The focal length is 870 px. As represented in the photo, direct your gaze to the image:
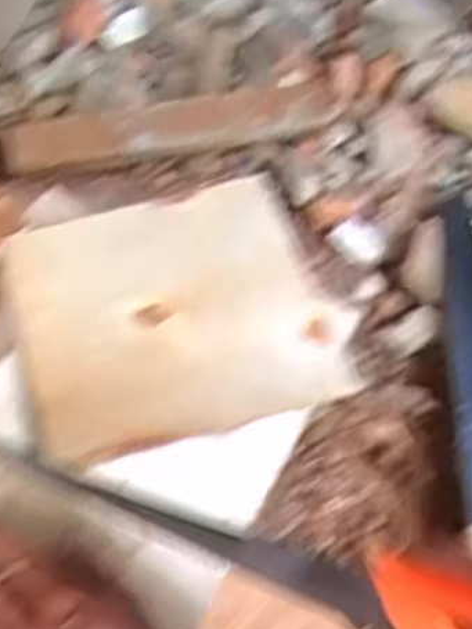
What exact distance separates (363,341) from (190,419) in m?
0.268

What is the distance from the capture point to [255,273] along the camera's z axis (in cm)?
66.7

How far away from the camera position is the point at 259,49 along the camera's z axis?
101.9 centimetres

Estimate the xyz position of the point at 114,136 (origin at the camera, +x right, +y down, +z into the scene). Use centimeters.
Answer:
(-12.4, -18.1, 88.0)

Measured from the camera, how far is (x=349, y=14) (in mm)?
1085

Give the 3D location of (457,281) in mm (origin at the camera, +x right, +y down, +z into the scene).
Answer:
(212, -31, 854)

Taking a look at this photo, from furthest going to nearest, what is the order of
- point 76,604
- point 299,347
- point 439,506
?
point 439,506 > point 299,347 > point 76,604

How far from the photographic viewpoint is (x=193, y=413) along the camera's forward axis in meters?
0.601

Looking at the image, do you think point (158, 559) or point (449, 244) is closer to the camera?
point (158, 559)

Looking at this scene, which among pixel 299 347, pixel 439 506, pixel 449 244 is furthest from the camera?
pixel 449 244

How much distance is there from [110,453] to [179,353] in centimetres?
9.2

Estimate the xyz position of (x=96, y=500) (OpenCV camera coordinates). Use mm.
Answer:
(-93, 123, 569)

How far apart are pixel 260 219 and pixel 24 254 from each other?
0.187 m

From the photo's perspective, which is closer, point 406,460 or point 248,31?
point 406,460

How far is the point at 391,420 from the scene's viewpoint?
0.756m

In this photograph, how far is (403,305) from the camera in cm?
83.6

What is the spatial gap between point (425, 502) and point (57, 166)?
1.593ft

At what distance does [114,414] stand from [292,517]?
200mm

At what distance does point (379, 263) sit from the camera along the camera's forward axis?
2.852 feet

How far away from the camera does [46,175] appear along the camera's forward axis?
0.890 meters

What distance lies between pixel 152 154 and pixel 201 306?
0.995ft

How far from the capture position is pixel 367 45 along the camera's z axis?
1.106 m
